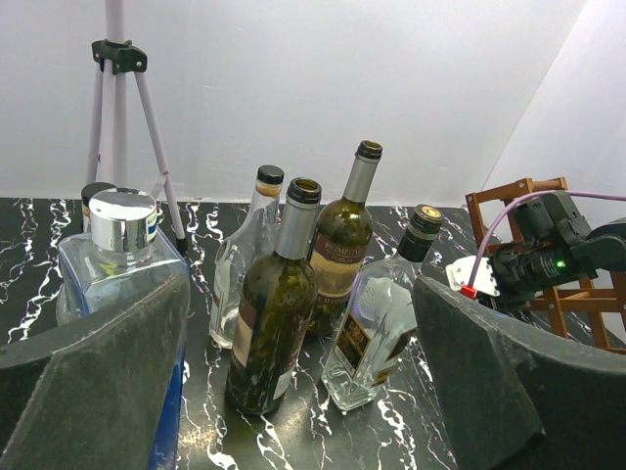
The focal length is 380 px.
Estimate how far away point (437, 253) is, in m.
0.860
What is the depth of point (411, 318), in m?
0.403
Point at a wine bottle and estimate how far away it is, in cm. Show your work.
Location: (279, 293)
Edge pixels: (243, 286), (312, 306)
Size in pixels = √((312 - 243)² + (306 - 286)²) = 72 px
True size ≈ 6.9 cm
Distance from the camera = focal length · true size / size in pixels = 380 · 6.9 / 72 = 36.4 cm
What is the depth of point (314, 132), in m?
0.815
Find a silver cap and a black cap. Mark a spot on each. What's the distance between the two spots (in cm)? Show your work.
Silver cap: pixel (122, 212), depth ≈ 20.3 cm
Black cap: pixel (270, 175), depth ≈ 40.4 cm
Difference across the image ≈ 8.0 cm
Depth difference = 40.4 - 20.3 = 20.1 cm
Straight-line distance = √(difference across the image² + depth difference²) = √(8.0² + 20.1²) = 21.6 cm
